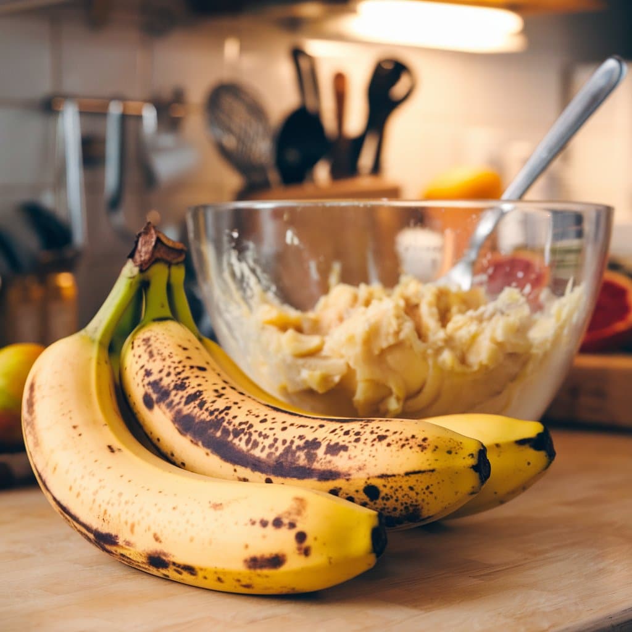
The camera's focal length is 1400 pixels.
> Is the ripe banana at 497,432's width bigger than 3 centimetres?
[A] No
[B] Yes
B
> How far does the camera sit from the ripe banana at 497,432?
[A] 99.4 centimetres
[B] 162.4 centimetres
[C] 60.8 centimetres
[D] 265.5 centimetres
C
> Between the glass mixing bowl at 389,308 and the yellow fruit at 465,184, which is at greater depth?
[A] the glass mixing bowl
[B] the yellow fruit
B
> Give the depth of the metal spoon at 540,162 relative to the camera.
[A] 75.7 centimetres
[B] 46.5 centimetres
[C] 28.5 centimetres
A
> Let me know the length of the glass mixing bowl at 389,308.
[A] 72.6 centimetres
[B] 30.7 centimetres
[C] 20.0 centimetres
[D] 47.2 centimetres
C
